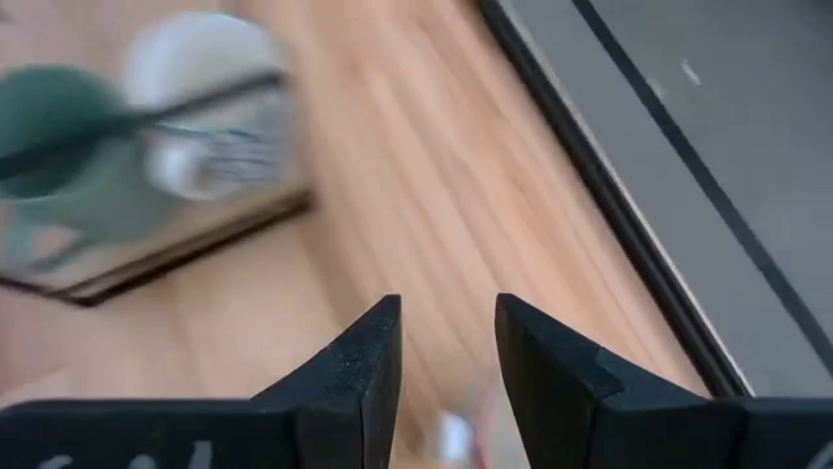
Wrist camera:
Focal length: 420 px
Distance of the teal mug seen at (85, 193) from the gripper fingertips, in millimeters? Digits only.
228
